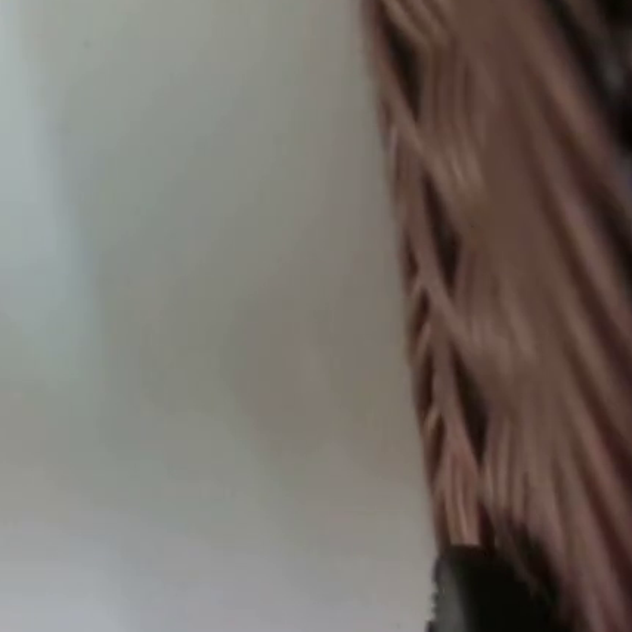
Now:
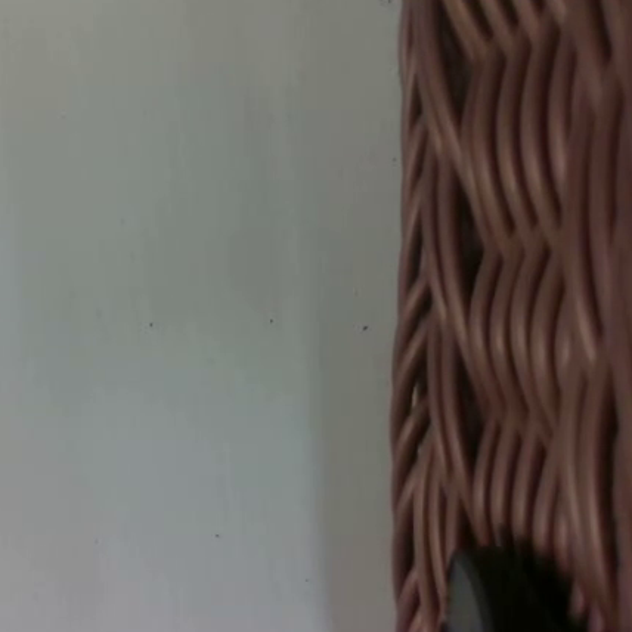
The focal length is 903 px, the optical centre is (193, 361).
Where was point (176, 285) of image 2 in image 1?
out of view
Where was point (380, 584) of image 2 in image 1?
out of view
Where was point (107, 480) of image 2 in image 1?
out of view
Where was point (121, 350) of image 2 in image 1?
out of view
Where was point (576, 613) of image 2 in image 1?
on the gripper
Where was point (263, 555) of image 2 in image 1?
out of view
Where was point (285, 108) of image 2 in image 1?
out of view
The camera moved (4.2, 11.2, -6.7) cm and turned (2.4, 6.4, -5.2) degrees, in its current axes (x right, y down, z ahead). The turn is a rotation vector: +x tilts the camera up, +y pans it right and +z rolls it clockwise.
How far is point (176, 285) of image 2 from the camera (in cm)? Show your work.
Match in image 1: out of view, so can't triangulate
Depth: about 23.9 cm
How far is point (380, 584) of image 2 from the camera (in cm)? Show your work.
Match in image 1: out of view, so can't triangulate
Depth: about 26.8 cm
